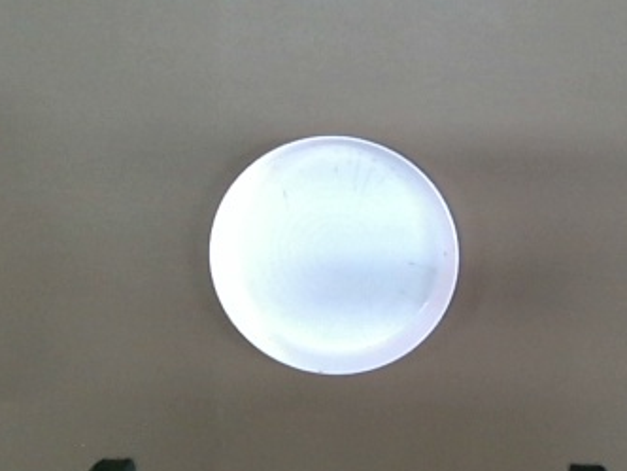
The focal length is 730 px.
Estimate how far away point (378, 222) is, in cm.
55.5
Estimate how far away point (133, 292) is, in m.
0.567
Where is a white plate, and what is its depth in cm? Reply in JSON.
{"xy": [335, 241], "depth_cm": 55.8}
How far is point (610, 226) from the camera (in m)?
0.560
